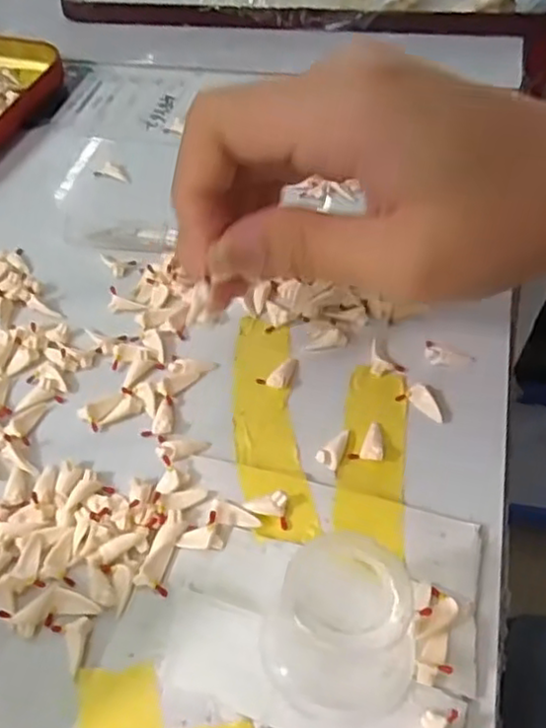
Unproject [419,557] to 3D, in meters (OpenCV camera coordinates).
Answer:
(0.040, 0.054, 0.192)

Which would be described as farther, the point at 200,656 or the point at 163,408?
the point at 163,408

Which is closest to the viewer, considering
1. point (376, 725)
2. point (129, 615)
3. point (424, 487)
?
point (376, 725)

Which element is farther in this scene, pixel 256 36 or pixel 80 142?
pixel 256 36

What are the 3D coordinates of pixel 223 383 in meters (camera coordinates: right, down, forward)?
(-0.018, 0.007, 0.237)

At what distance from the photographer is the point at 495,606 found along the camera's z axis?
0.19 meters

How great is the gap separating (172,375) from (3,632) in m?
0.10

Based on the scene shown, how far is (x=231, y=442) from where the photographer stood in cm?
22.1

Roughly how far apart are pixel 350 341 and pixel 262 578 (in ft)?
0.31

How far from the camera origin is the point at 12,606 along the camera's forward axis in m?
0.18

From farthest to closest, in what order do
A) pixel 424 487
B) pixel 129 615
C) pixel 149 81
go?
pixel 149 81 → pixel 424 487 → pixel 129 615

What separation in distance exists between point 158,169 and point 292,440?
17.2 cm

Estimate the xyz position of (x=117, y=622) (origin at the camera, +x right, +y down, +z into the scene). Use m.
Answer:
(-0.043, 0.071, 0.181)

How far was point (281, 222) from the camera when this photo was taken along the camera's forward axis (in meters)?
0.19

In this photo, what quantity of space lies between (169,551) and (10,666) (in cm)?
5.1

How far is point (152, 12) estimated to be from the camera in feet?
1.35

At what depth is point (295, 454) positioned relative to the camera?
217 mm

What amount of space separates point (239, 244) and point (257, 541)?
84mm

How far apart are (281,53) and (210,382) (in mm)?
267

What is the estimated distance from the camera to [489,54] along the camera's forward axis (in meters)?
0.39

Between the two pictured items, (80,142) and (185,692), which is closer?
(185,692)

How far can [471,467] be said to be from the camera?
215mm

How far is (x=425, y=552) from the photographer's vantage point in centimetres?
19.3
